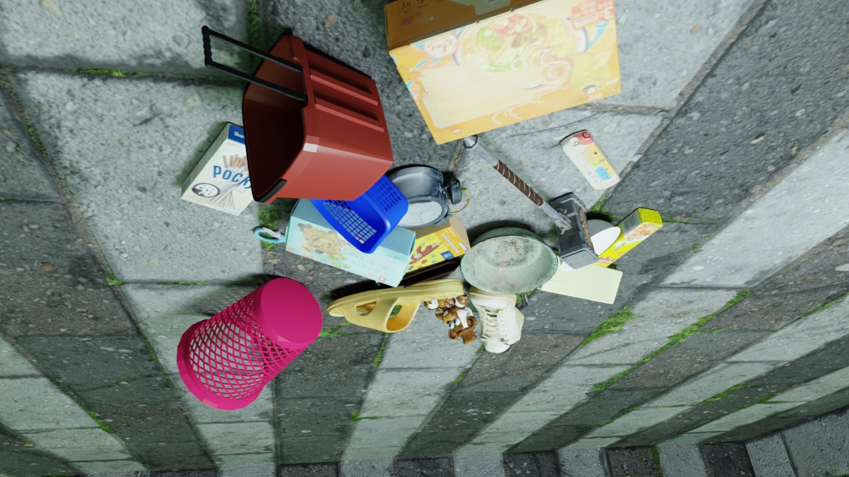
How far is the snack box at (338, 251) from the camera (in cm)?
85.6
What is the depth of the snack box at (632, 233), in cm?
100.5
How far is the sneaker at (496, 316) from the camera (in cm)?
116.4
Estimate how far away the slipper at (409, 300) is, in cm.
109.8
